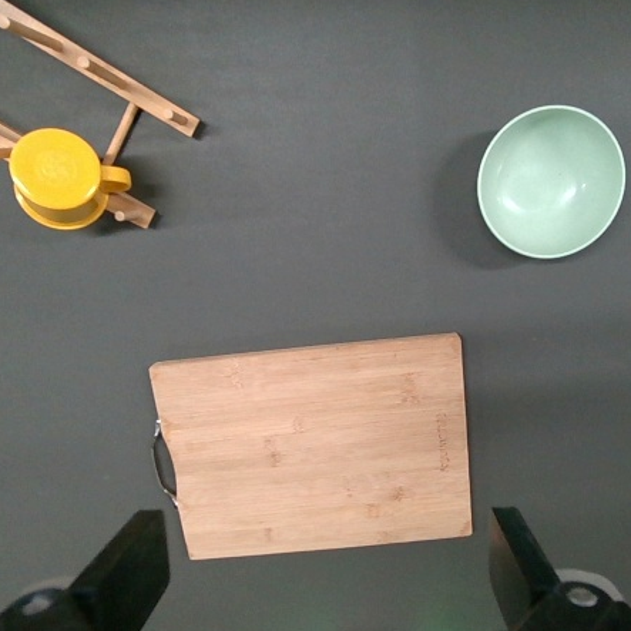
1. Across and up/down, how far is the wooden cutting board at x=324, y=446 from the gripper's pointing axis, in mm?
left 35 mm; down 97 mm
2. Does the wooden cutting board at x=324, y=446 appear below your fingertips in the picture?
no
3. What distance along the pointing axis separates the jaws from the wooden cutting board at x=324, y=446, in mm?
430 mm
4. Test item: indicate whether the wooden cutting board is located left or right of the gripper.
left
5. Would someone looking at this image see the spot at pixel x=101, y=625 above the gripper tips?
no
